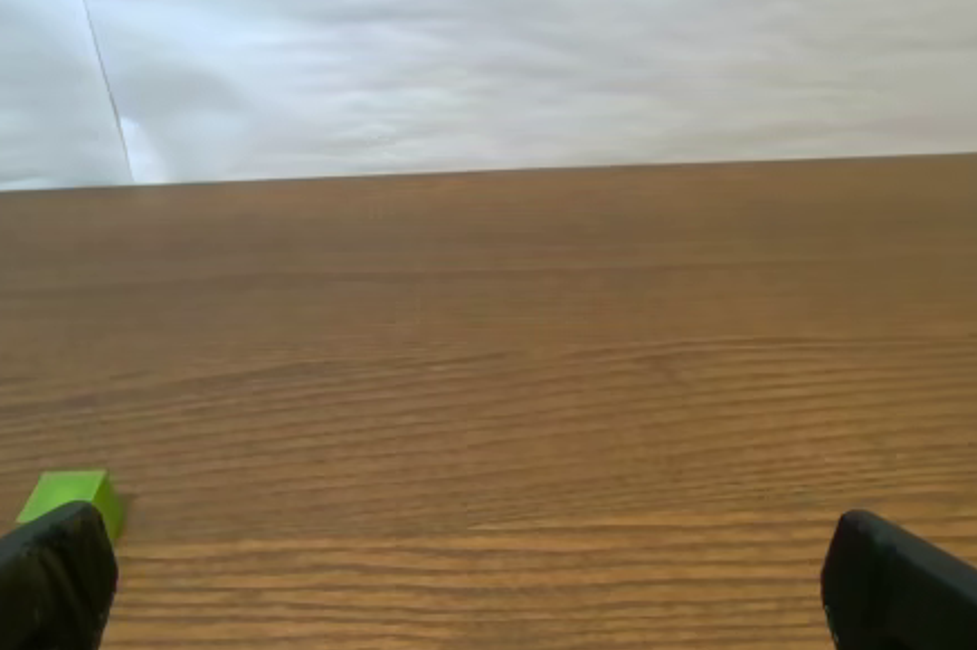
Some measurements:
Is the target, the green cube, left or right of where the fingers are? Answer: Left.
how far till the fingertips are even with the green cube
Use centimeters. Answer: ~16.0 centimetres.
